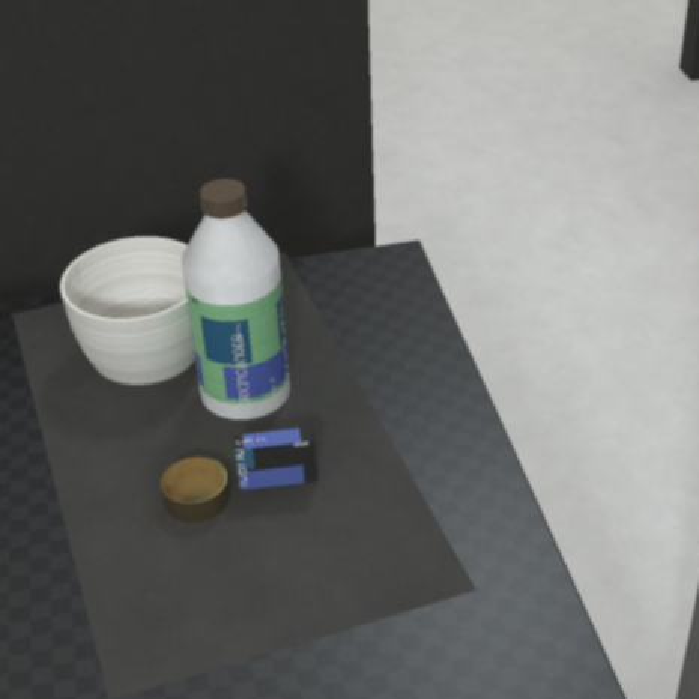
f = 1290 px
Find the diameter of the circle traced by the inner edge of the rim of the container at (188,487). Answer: around 4.3 centimetres
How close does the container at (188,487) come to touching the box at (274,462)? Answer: around 0.8 centimetres
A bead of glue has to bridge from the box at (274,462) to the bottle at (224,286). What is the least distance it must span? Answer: around 5.9 centimetres
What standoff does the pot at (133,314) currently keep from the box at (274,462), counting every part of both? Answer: around 11.4 centimetres
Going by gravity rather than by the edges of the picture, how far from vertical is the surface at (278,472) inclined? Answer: around 0 deg
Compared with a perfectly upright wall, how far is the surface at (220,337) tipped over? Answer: around 0 deg
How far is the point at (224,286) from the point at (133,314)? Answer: around 19.4 centimetres
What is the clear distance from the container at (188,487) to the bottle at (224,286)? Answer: around 6.1 centimetres
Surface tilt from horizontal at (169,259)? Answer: around 87 deg
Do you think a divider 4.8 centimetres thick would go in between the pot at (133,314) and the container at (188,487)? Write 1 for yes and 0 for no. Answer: 1
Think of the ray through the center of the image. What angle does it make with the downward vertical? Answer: around 51 deg
